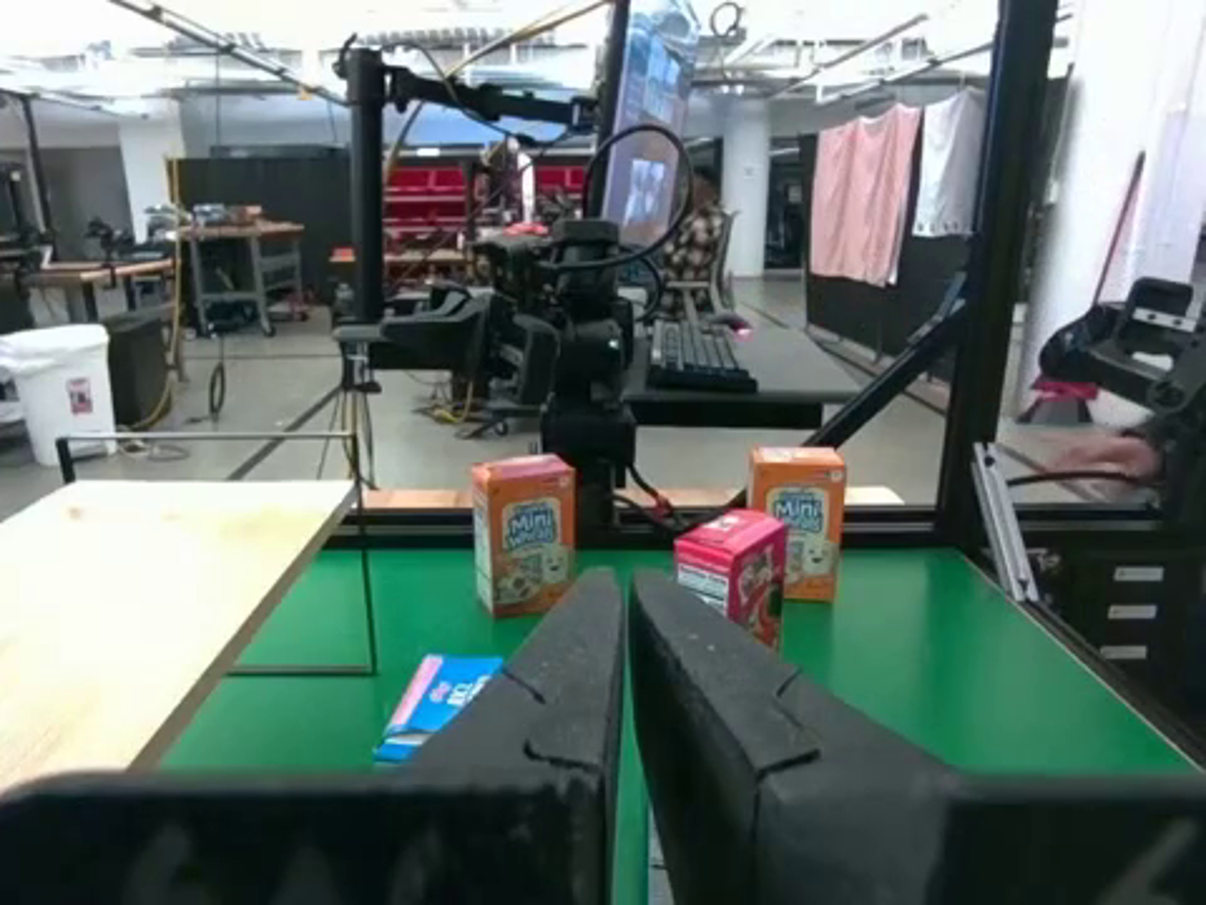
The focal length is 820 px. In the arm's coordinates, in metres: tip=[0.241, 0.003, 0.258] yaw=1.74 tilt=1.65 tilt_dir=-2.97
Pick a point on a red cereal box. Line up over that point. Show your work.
Red cereal box: at (734, 549)
Spot straight below the gripper: below the image
Gap right in the image: about 0.098 m
Gap up in the image: about 0.361 m
Image right, in the arm's axes = (cos(yaw), sin(yaw)) = (cos(1.74), sin(1.74)) = (-0.168, 0.986)
Image up, in the arm's axes = (-sin(yaw), cos(yaw)) = (-0.986, -0.168)
Move = gap right * image right + gap up * image up = 0.098 * (-0.168, 0.986) + 0.361 * (-0.986, -0.168) = (-0.372, 0.036) m
Target = tip + move = (0.241, 0.003) + (-0.372, 0.036) = (-0.131, 0.039) m
Length of the move = sqrt((-0.372)^2 + 0.036^2) = 0.374 m
Lined up before moving (within 0.02 m)? 0.374 >= 0.02, so no
